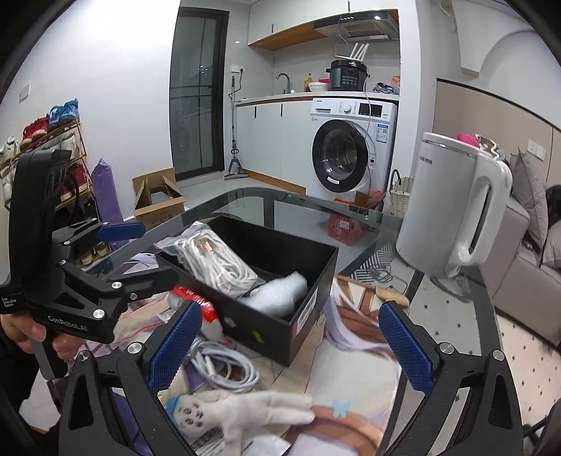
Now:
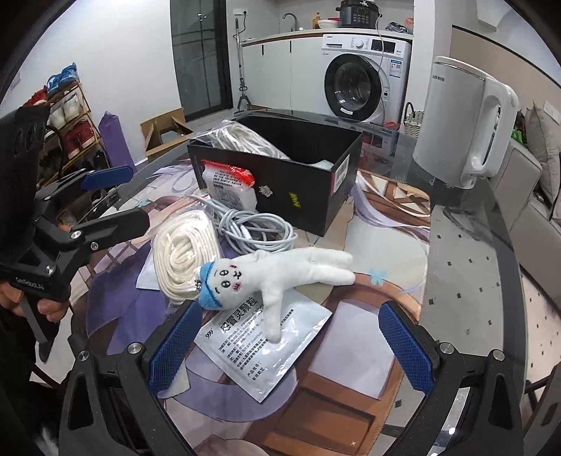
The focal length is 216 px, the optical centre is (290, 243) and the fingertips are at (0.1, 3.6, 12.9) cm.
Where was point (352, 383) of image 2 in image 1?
out of view
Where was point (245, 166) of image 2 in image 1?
[209, 297]
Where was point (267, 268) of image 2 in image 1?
[227, 410]
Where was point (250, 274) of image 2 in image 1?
[211, 414]
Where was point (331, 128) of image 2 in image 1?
[305, 242]
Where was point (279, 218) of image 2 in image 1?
[242, 356]
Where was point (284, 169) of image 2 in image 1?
[245, 313]
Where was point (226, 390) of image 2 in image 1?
out of view
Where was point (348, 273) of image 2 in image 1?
[307, 414]
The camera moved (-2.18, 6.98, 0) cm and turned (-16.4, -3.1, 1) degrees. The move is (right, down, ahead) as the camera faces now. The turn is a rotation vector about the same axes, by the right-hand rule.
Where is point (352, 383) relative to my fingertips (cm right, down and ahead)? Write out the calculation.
Match in image 1: out of view, so can't triangulate
Estimated depth: about 12.1 cm
Right of the camera: about 4.3 cm
Down from the camera: about 9.7 cm
From the fingertips = (right, down, depth) - fingertips = (4.3, 9.7, 12.1) - (0.1, 3.6, 12.9) = (4.2, 6.1, -0.8) cm
Between the fingers? no
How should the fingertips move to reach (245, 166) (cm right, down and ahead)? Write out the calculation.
Match in image 1: (209, 297)
Lens distortion: too large to triangulate
Estimated depth: about 19.4 cm
Right of the camera: about -4.3 cm
Down from the camera: about -7.4 cm
From the fingertips = (right, down, depth) - fingertips = (-4.3, -7.4, 19.4) - (0.1, 3.6, 12.9) = (-4.4, -11.0, 6.5) cm
Between the fingers? no
